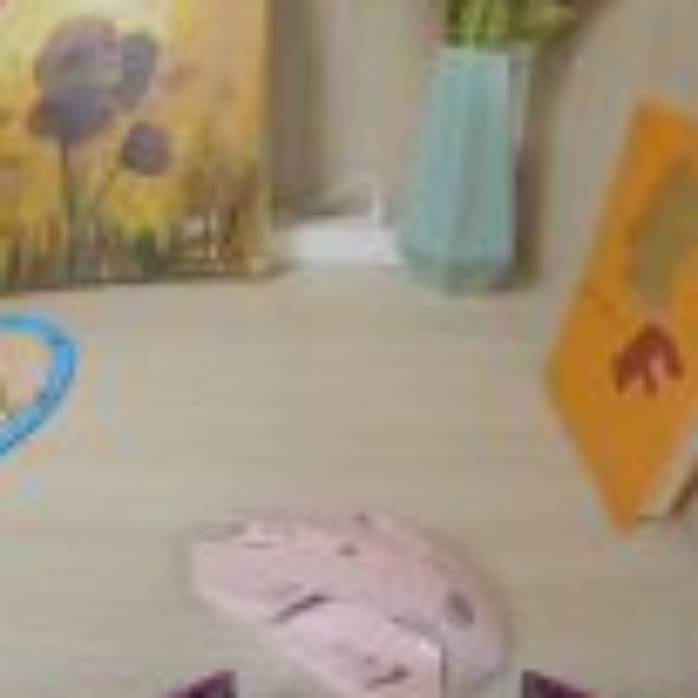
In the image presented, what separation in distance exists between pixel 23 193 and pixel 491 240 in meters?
0.394

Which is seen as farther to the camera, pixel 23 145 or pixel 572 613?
pixel 23 145

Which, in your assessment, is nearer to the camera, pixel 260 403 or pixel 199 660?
pixel 199 660

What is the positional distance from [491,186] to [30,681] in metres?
0.417

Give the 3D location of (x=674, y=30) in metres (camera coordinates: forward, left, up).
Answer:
(0.268, -0.182, 0.196)

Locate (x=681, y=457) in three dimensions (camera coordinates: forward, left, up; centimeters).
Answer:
(23.3, -14.9, -4.3)

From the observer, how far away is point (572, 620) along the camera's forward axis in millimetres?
217

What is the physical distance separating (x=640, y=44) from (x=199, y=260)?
36.9cm

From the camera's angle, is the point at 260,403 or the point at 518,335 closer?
the point at 260,403

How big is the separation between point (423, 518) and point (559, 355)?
0.466ft

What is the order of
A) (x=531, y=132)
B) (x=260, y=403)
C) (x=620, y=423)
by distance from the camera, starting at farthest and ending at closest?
(x=531, y=132) → (x=260, y=403) → (x=620, y=423)

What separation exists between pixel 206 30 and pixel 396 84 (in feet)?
0.612

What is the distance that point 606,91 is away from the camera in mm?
365

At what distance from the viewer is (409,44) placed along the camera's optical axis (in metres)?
0.500

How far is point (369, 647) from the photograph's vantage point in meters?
0.177

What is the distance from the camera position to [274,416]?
13.20 inches

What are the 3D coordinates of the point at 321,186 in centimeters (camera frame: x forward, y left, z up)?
(56.1, 2.6, 15.9)

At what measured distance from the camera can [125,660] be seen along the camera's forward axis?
19.6cm

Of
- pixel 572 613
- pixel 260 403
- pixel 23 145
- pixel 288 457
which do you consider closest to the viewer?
pixel 572 613

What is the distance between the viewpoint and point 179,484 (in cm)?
28.4

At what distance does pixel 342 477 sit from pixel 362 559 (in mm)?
95

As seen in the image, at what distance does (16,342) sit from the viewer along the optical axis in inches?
16.12

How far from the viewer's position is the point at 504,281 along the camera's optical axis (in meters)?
0.511
